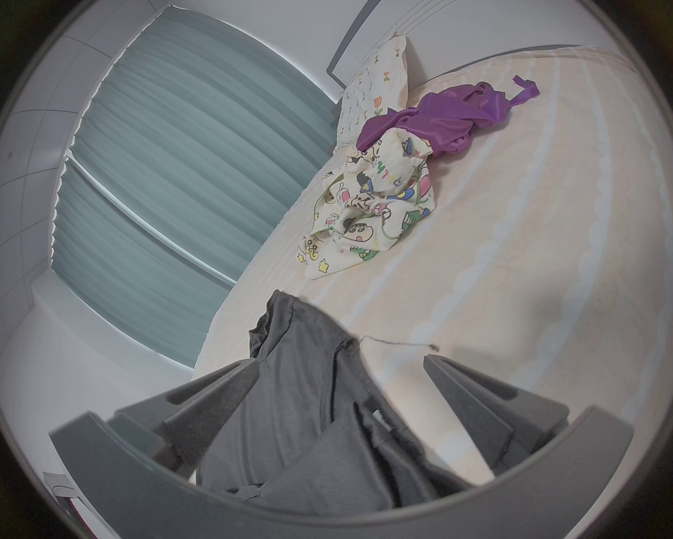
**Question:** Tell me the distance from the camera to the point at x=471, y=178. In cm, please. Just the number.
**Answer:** 16.8

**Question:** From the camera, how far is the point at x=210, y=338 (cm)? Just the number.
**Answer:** 100.8

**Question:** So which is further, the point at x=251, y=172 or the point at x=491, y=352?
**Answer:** point at x=251, y=172

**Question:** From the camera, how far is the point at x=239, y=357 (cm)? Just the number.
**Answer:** 40.6

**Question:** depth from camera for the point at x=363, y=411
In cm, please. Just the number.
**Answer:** 11.6

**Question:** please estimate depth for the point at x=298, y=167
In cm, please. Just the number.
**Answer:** 136.3

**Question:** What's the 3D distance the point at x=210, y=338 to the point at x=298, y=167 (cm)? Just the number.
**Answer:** 143.9

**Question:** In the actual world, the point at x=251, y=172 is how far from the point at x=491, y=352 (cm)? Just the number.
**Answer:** 162.3

